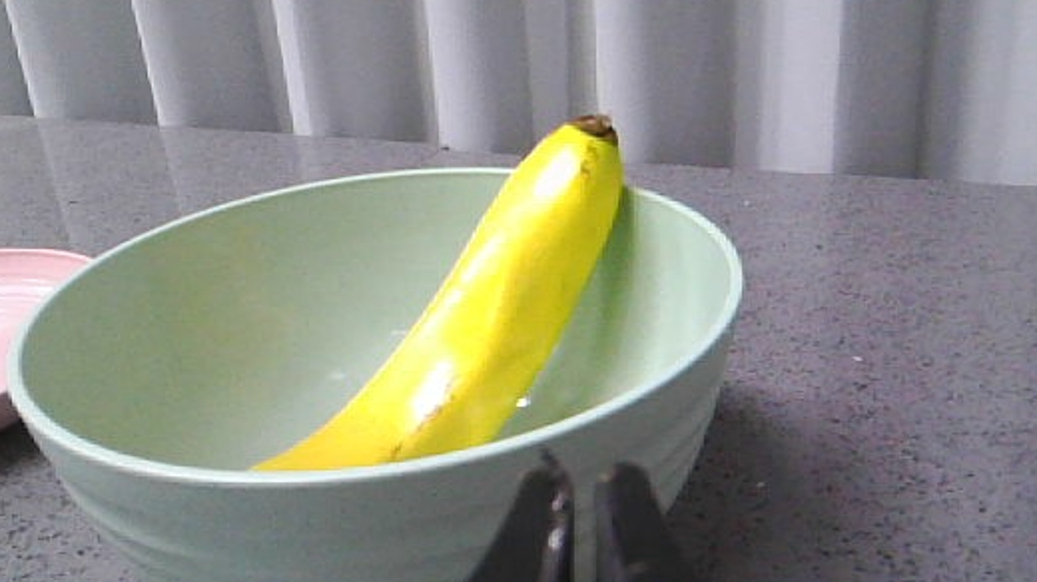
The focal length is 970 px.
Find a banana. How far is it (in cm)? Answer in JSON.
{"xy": [451, 381], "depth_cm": 30.6}
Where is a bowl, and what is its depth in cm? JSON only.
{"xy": [220, 331], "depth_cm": 33.7}
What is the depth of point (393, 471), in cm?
19.2
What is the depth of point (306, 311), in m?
0.360
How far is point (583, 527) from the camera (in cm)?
9.9
